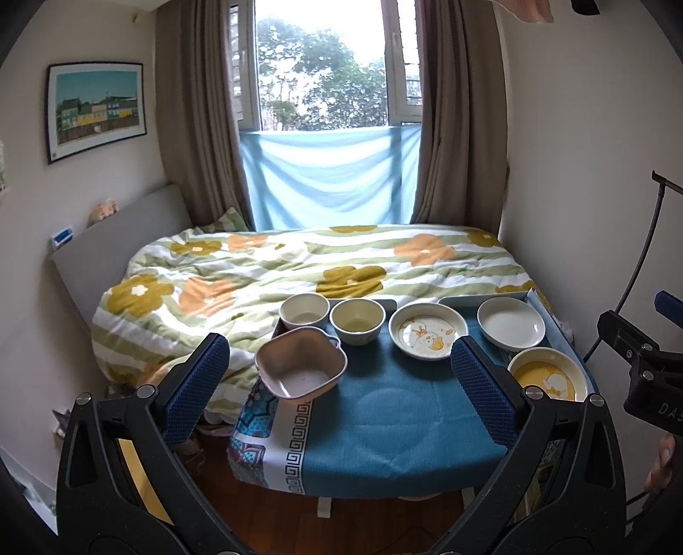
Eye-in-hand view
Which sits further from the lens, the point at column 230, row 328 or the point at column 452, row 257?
The point at column 452, row 257.
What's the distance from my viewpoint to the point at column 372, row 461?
30.6cm.
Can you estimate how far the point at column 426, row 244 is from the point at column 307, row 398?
104.1cm.
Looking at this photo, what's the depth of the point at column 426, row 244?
125.6cm.
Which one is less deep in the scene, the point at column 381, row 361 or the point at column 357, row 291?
The point at column 381, row 361.
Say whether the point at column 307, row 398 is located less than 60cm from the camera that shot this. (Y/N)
Y.
